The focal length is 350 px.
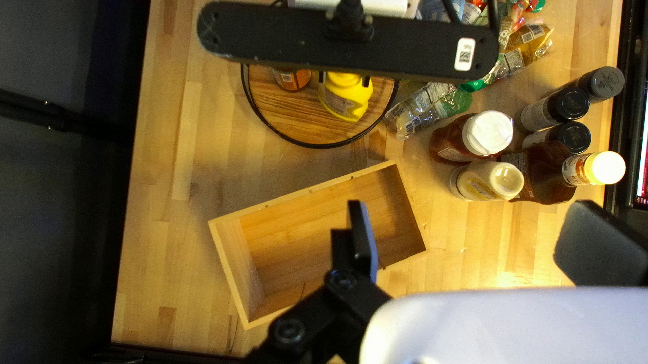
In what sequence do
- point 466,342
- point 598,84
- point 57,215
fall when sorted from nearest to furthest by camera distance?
point 466,342 < point 598,84 < point 57,215

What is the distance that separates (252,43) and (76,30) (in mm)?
622

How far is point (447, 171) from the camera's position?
1.867ft

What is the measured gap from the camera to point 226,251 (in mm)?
457

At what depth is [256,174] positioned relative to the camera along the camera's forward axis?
576 mm

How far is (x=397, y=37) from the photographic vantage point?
213 millimetres

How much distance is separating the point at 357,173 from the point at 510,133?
194mm

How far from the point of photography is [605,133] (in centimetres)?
56.6

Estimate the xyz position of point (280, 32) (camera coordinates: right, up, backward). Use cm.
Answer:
(-2.6, 9.7, -22.0)

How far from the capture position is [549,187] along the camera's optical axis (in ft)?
1.445

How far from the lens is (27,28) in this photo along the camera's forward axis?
0.556m

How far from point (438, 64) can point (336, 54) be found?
0.203ft

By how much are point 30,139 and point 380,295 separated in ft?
2.251

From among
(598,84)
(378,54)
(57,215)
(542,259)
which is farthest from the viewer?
(57,215)

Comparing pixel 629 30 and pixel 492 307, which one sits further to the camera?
pixel 629 30

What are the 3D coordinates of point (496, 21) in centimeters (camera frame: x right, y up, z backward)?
(11.1, 10.7, -22.6)

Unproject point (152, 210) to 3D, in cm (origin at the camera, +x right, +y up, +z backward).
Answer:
(-27.8, -3.6, -57.9)

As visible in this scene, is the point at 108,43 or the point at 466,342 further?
the point at 108,43

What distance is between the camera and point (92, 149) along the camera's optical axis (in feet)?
2.318

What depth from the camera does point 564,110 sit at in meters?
0.462

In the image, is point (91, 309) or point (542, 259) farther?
point (91, 309)

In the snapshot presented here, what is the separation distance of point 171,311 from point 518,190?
0.542 m

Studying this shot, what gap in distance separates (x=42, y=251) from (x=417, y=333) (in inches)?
28.79
